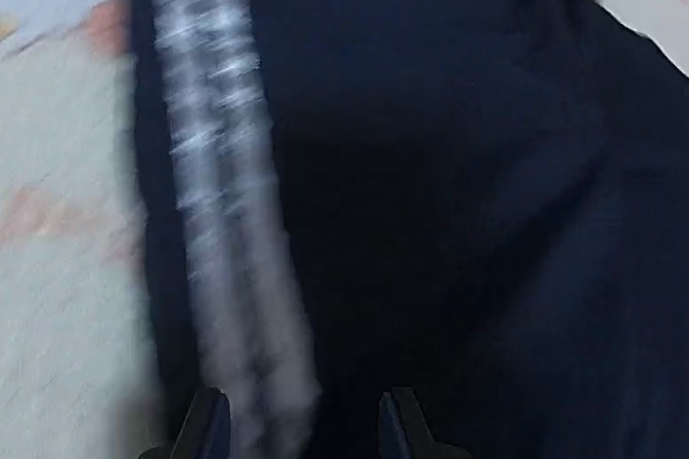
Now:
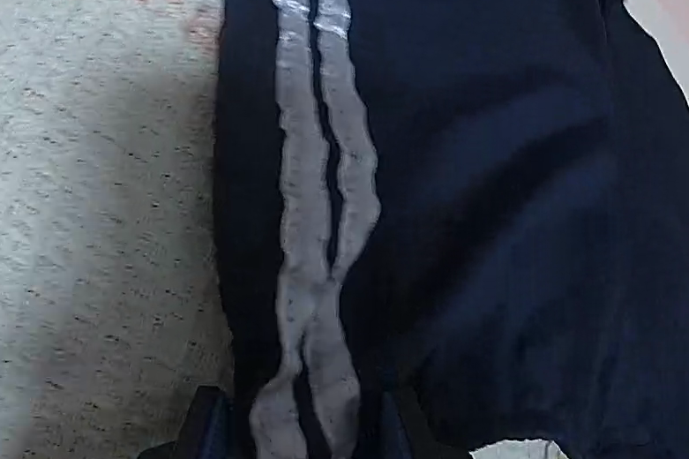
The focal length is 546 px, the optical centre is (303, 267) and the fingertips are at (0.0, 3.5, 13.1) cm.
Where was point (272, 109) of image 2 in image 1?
[190, 332]
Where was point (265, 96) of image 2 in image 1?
[184, 317]
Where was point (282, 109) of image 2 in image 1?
[199, 330]
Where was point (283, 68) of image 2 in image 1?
[196, 281]
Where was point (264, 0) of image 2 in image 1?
[169, 208]
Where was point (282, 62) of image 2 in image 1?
[194, 274]
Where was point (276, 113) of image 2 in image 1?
[194, 336]
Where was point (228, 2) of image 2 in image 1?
[146, 212]
